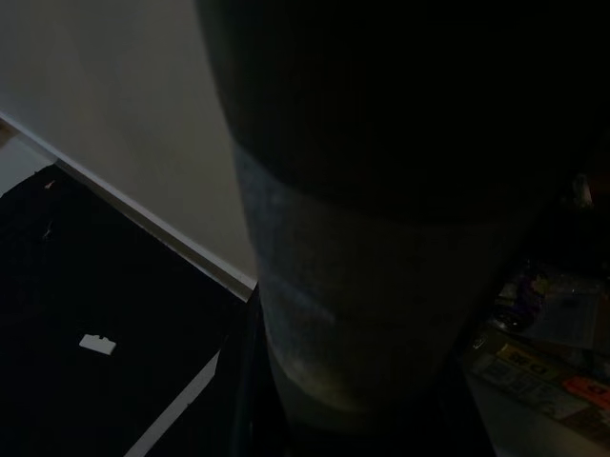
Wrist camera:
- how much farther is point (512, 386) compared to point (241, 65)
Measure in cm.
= 53.5
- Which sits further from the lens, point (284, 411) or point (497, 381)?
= point (497, 381)
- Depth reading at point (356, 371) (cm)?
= 6.1
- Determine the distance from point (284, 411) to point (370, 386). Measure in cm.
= 1.6
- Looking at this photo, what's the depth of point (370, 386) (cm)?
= 6.1
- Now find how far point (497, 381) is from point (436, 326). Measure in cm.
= 63.1
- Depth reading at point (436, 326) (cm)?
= 5.9
